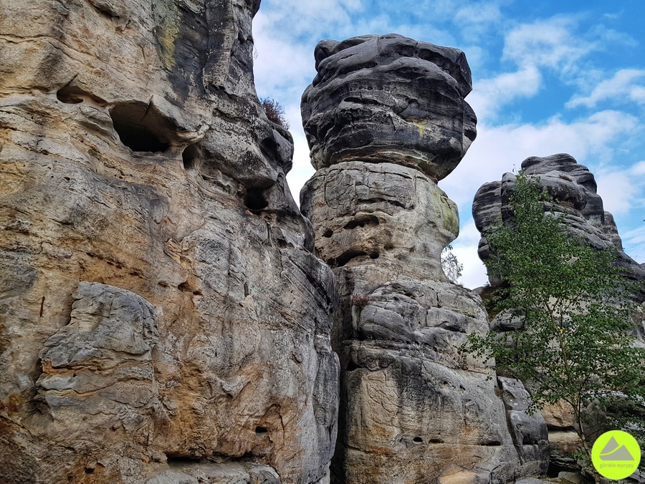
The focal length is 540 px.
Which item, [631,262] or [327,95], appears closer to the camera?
[327,95]

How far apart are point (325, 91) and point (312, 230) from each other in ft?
27.6

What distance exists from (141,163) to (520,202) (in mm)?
11521

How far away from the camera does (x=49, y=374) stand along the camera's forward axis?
6.11 meters

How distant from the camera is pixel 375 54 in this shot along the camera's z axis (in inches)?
727

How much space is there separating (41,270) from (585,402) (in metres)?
11.5

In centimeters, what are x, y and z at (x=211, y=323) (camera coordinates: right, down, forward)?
(-173, 127, 834)

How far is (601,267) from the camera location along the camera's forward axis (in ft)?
47.6

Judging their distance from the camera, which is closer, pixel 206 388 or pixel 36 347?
pixel 36 347

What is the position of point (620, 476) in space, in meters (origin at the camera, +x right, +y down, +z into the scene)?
(3.23, 2.54, 5.83)

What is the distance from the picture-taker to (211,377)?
8094 millimetres

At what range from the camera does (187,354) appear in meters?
7.95

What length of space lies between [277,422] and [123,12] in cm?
733

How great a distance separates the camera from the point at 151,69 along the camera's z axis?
9023 millimetres

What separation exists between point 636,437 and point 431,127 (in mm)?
10662

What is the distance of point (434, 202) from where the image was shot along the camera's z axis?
1716cm

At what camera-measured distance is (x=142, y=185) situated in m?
8.38

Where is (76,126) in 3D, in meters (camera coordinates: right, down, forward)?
(-3.52, -1.65, 7.68)

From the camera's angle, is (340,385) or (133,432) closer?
(133,432)

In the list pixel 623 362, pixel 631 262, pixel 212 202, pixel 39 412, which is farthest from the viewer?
pixel 631 262

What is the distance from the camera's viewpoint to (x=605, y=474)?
19.2 feet

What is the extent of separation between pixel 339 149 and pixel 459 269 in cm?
2251

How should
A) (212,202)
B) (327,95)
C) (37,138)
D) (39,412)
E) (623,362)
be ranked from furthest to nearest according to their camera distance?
(327,95) → (623,362) → (212,202) → (37,138) → (39,412)
